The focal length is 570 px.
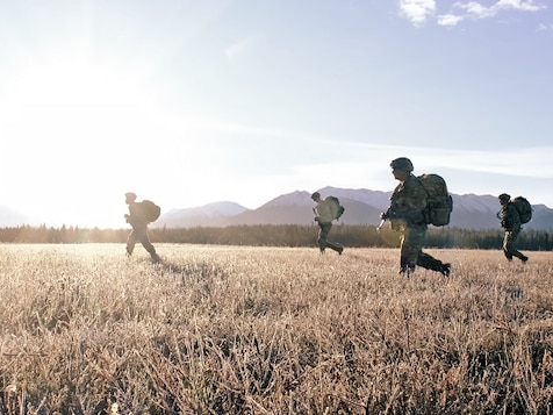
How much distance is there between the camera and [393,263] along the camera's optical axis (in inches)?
536

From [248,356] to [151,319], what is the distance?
50.0 inches

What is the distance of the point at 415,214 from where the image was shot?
993 cm

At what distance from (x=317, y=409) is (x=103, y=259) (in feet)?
37.4

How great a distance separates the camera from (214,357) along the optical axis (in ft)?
11.2

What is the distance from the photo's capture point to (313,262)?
13.0 m

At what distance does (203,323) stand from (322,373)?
66.2 inches

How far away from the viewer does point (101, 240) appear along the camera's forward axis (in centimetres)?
4678

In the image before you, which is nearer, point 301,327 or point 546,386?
point 546,386

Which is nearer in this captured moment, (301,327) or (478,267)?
(301,327)

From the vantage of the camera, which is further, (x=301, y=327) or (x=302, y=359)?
(x=301, y=327)

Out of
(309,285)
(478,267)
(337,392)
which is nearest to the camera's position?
(337,392)

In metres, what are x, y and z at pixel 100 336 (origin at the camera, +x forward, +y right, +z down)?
(4.03, -1.14, 0.86)

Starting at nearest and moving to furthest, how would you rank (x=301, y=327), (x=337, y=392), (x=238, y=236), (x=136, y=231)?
(x=337, y=392) < (x=301, y=327) < (x=136, y=231) < (x=238, y=236)

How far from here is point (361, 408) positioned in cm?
247

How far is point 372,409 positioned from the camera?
2.49 m

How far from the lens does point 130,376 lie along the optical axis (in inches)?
127

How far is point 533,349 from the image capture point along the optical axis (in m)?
3.48

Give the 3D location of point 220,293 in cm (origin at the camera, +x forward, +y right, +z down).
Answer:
(666, -61, 98)

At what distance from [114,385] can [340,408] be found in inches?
50.9

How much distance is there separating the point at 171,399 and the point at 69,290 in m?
3.75

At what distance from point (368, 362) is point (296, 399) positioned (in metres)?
0.69

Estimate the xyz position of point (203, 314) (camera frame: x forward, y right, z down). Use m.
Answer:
(4.99, -0.59, 0.91)
